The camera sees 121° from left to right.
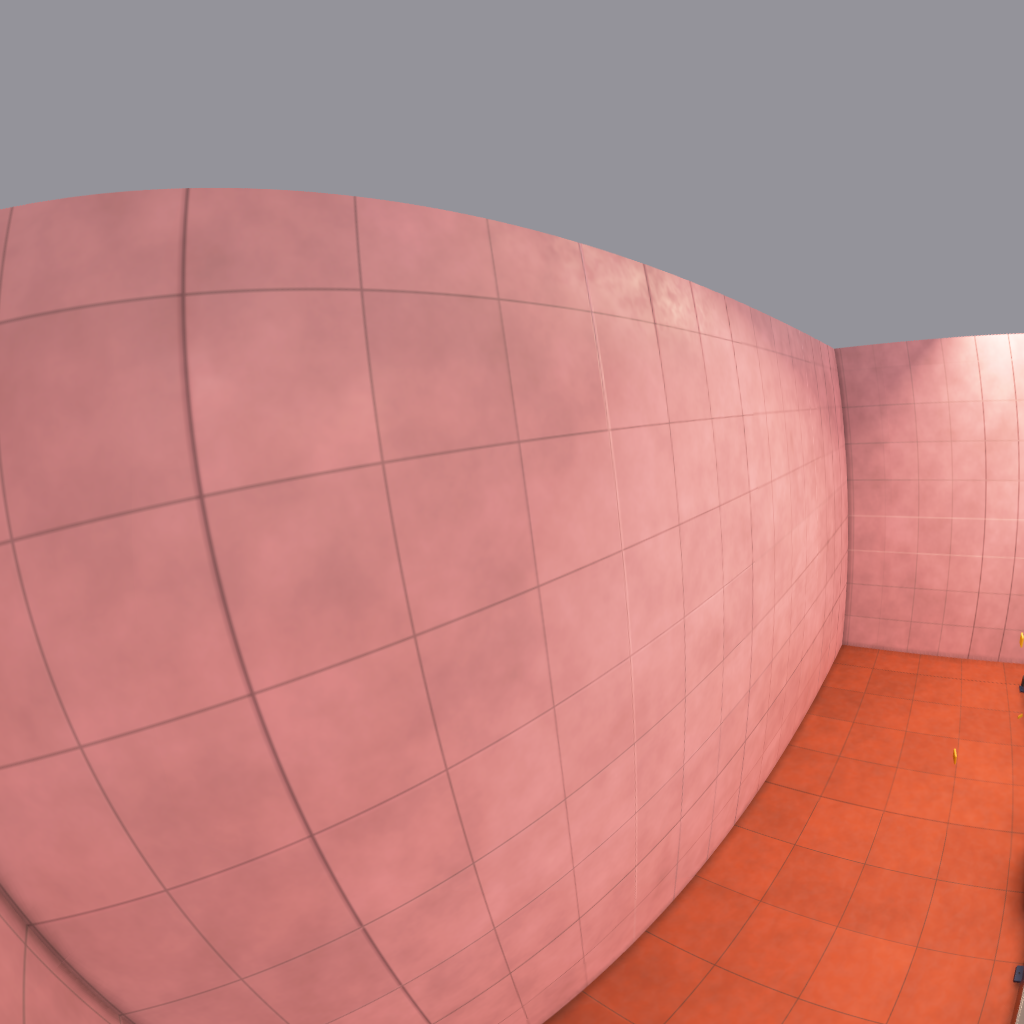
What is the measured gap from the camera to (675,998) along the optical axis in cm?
82.0

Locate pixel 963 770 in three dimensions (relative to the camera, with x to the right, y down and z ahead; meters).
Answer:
(1.958, 1.121, 1.220)

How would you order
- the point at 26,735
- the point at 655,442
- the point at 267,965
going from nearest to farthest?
the point at 26,735 → the point at 267,965 → the point at 655,442

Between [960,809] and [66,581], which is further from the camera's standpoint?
[960,809]

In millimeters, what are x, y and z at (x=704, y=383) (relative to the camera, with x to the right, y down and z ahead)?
(476, -317, 1103)

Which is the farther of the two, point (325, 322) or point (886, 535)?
point (886, 535)

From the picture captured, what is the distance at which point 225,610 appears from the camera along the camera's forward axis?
1.452ft

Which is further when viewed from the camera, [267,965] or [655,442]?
[655,442]

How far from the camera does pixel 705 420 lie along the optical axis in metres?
1.103

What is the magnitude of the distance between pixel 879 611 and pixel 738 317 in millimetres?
2320

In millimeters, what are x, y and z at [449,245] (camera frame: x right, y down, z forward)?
(-89, -380, 614)

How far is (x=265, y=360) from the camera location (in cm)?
46.4

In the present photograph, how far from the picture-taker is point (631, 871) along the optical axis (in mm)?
995

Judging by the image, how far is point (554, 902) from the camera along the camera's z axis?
2.631 ft

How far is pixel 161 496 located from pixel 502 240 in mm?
600

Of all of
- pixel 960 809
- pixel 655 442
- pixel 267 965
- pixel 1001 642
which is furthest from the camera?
pixel 1001 642

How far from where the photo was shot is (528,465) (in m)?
0.721

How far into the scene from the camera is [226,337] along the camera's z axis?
433 mm

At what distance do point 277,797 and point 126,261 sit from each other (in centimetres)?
63.1

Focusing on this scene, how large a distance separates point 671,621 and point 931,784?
1.690m

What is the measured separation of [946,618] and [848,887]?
1.922 meters

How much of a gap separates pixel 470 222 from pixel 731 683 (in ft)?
4.424

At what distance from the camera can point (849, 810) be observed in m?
1.337
